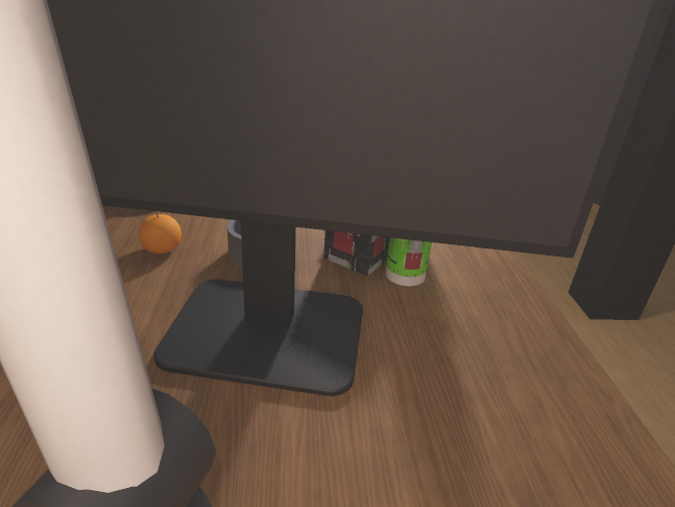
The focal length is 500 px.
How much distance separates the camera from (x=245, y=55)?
16.74 inches

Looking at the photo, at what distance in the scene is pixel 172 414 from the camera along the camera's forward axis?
316mm

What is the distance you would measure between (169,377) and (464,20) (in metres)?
0.43

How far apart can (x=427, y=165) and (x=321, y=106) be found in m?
0.11

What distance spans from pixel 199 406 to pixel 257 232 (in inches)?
7.29

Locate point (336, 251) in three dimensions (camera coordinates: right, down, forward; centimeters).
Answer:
(-0.1, -0.2, 72.0)

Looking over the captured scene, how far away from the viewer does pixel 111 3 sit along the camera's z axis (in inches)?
16.38

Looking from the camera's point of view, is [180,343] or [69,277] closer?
[69,277]

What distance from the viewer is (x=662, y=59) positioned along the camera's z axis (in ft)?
5.93

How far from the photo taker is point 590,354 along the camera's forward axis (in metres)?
0.59

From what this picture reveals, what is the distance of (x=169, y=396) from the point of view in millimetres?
323

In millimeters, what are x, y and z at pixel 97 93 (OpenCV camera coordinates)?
(-226, -151, 457)

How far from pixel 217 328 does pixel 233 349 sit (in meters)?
0.04

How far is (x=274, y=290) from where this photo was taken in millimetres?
560

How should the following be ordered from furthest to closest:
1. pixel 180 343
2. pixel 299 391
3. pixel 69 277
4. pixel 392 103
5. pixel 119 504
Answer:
pixel 180 343, pixel 299 391, pixel 392 103, pixel 119 504, pixel 69 277

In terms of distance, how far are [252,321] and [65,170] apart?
0.41 m

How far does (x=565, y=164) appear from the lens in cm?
44.0

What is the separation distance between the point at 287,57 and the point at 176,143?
0.454 feet

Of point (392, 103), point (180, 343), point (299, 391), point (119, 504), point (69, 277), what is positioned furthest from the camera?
point (180, 343)

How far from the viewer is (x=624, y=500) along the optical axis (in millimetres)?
433

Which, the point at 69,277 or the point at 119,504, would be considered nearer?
the point at 69,277

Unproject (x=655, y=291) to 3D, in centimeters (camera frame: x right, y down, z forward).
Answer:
(151.8, 18.0, 244.0)
